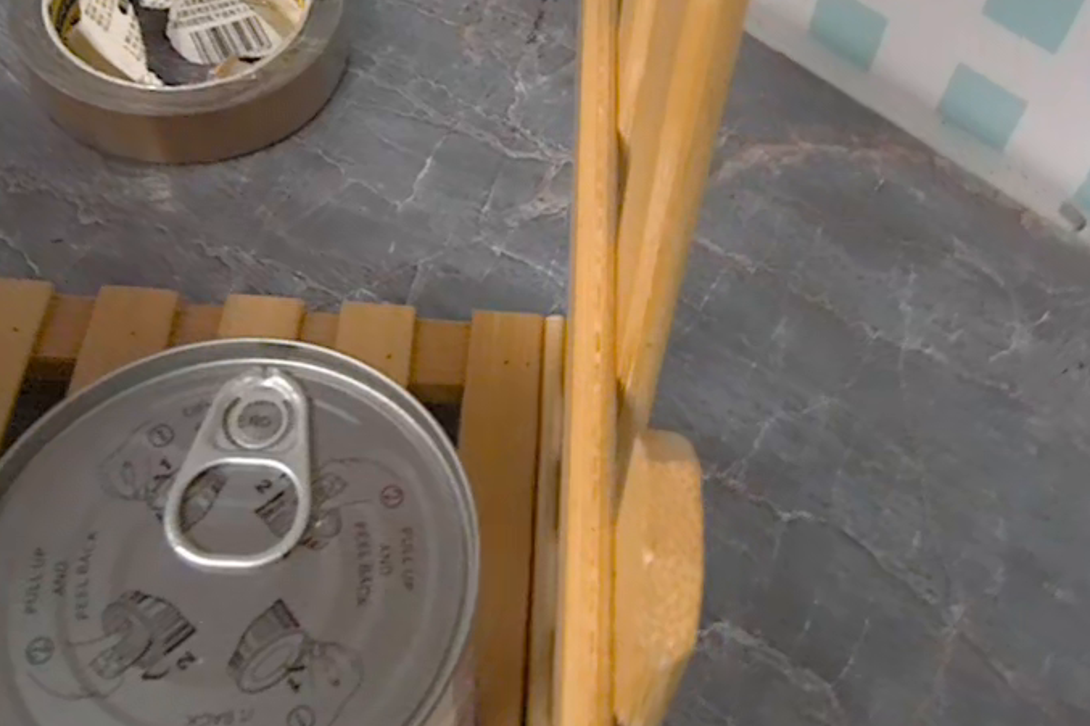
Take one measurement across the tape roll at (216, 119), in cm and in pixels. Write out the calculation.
Actual size ≈ 9.9 cm
Opposite edges: (12, 39), (341, 21)
Apparent size = √((341 - 12)² + (39 - 21)²) = 329 px
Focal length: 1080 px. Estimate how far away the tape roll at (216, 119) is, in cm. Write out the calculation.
Depth = focal length × actual size / apparent size = 1080 × 9.9 / 329 = 32.5 cm
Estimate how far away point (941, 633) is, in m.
0.28
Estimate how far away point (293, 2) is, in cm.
36.7
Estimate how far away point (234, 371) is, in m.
0.18
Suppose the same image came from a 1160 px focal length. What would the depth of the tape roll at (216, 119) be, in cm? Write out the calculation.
Depth = focal length × actual size / apparent size = 1160 × 9.9 / 329 = 34.9 cm
